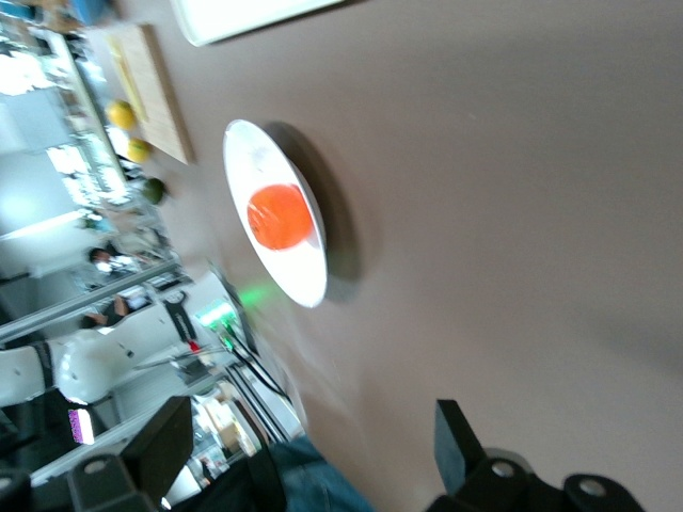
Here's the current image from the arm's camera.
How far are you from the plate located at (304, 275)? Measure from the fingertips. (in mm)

The gap is 323 mm.

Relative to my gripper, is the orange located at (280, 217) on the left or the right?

Left.

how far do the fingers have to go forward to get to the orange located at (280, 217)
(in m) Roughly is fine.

Around 0.26 m forward.

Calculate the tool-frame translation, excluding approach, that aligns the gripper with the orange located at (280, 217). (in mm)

It's 50 mm left and 71 mm up in the gripper's frame.

